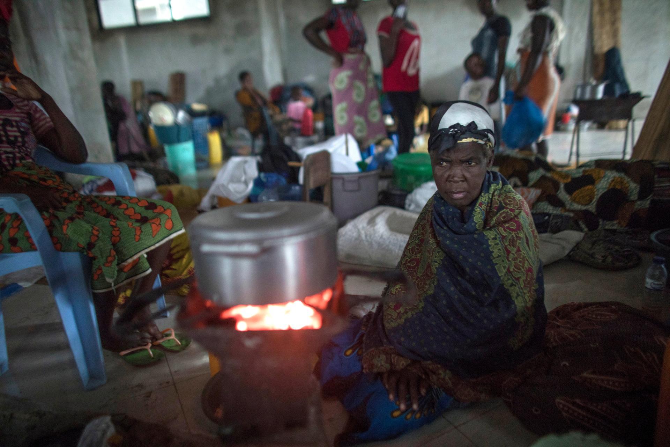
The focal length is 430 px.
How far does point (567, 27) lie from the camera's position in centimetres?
859

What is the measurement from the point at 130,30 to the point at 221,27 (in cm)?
196

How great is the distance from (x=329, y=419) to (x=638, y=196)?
2591 mm

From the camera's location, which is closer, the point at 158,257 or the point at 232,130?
the point at 158,257

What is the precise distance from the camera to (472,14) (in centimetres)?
855

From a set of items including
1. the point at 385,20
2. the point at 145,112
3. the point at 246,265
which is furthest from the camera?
the point at 145,112

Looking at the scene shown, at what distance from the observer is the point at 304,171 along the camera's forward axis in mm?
2982

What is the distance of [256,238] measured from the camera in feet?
2.62

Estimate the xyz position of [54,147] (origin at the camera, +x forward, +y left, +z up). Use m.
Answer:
(1.91, 1.25, 0.34)

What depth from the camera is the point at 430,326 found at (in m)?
1.54

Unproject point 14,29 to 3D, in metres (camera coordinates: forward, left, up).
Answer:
(2.53, 1.89, 1.14)

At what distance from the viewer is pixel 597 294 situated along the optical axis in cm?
240

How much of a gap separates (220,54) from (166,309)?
855cm

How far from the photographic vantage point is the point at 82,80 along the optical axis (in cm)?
339

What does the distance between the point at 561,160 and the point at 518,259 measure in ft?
16.5

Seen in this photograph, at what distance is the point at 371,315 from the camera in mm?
1819

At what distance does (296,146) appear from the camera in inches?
250

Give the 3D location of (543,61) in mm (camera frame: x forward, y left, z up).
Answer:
(4227, -2062, 1593)

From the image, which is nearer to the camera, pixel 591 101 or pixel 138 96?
pixel 591 101

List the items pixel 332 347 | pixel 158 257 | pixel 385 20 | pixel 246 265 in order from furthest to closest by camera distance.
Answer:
pixel 385 20
pixel 158 257
pixel 332 347
pixel 246 265

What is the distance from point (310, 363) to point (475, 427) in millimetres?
829

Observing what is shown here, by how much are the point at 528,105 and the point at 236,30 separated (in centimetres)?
609

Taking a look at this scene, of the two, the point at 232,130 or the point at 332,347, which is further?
the point at 232,130
